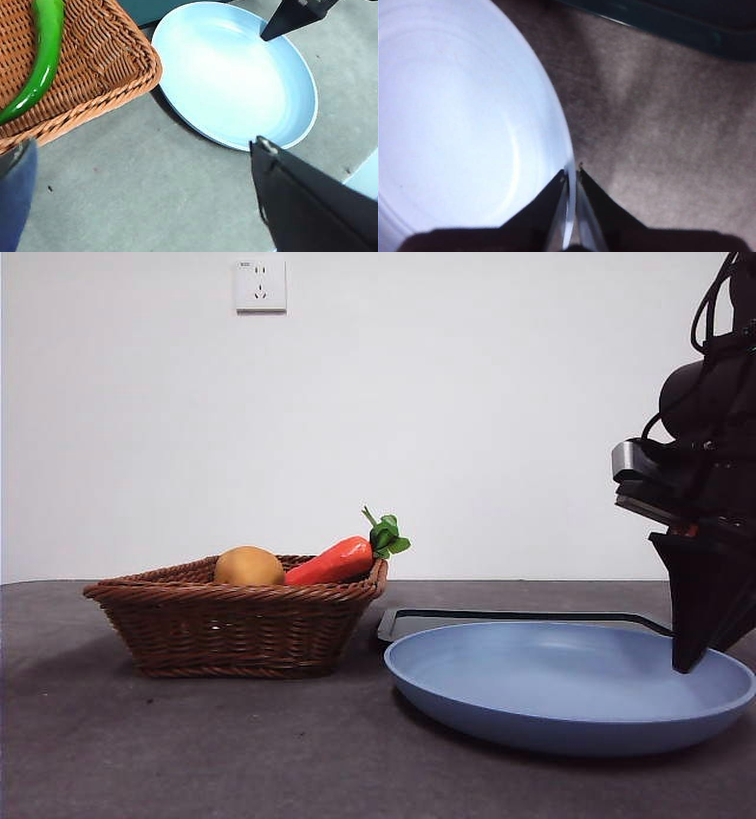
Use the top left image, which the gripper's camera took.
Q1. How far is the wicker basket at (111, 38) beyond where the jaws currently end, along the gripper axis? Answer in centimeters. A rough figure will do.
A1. around 31 cm

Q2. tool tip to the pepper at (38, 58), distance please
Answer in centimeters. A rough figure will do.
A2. around 30 cm

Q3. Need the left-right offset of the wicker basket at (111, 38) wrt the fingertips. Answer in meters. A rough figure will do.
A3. left by 0.04 m

